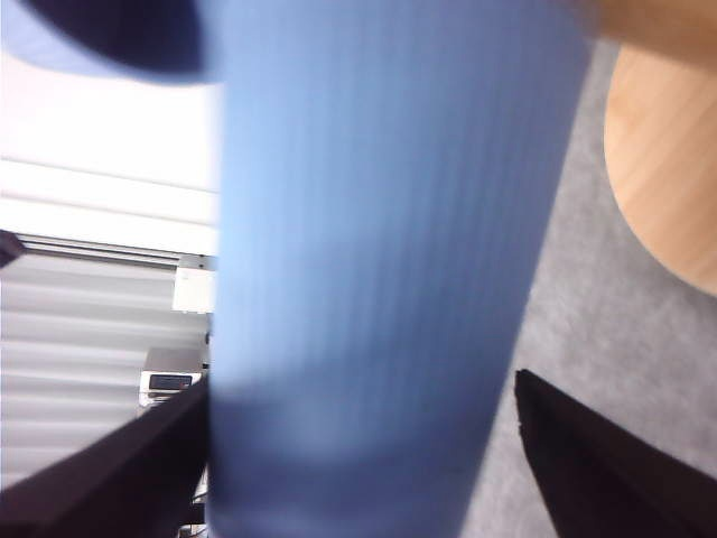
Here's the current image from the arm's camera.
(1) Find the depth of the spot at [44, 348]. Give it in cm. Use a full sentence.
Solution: From the viewpoint of this photo, the spot at [44, 348] is 231.0 cm away.
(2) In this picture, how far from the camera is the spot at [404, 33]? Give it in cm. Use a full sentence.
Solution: The spot at [404, 33] has a depth from the camera of 7.6 cm.
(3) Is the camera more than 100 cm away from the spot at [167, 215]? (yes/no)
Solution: Yes
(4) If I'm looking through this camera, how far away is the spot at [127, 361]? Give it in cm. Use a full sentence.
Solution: Measured from the camera, the spot at [127, 361] is 249.1 cm away.
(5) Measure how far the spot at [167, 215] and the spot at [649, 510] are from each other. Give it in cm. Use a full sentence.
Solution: The distance of the spot at [167, 215] from the spot at [649, 510] is about 193.6 cm.
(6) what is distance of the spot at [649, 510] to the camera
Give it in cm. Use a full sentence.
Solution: The estimated depth of the spot at [649, 510] from the camera is 7.4 cm.
